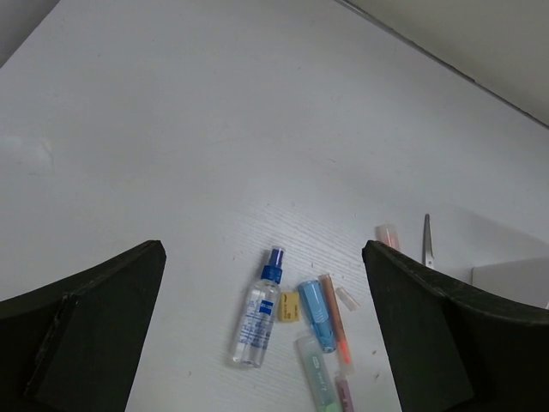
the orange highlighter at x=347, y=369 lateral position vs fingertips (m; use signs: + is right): 0.09
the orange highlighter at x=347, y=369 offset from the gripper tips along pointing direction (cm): 2
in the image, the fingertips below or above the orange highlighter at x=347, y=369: above
